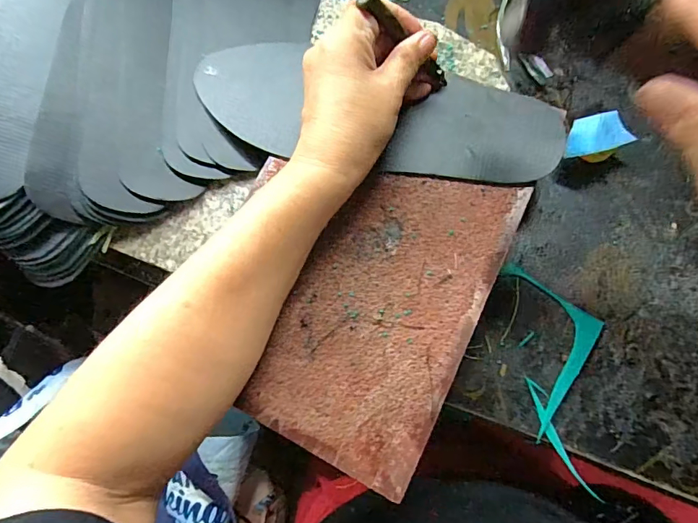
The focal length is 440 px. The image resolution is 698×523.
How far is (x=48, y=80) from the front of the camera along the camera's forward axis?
0.33 metres

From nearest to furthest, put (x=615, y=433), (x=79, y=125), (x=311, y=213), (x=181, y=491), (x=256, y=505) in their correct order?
(x=311, y=213)
(x=615, y=433)
(x=79, y=125)
(x=181, y=491)
(x=256, y=505)

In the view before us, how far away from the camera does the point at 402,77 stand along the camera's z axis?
27.5 cm

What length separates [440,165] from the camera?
1.018 feet

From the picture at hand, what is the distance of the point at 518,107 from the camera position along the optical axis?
1.035 feet

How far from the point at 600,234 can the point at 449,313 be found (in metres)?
0.14

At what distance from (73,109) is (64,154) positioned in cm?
3.5

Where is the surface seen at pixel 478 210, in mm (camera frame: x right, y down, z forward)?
(88, -35, 299)

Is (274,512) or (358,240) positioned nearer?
(358,240)

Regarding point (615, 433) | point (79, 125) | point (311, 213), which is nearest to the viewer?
point (311, 213)

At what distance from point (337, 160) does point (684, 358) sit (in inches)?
10.43

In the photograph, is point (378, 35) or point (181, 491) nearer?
point (378, 35)

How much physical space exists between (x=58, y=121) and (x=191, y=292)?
0.20m

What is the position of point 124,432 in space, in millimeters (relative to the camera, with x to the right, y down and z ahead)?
(-110, 83, 219)

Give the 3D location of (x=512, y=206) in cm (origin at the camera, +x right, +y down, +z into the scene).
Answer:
(11.0, -3.7, 29.8)

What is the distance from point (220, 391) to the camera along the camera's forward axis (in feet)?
0.81

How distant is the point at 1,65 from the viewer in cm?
32.6

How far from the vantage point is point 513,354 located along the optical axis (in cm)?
30.9

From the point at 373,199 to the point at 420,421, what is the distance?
0.15m

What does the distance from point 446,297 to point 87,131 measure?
28.8 cm

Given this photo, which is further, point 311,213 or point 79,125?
point 79,125

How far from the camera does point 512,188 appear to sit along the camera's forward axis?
0.30 meters

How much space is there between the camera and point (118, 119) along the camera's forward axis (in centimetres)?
33.8
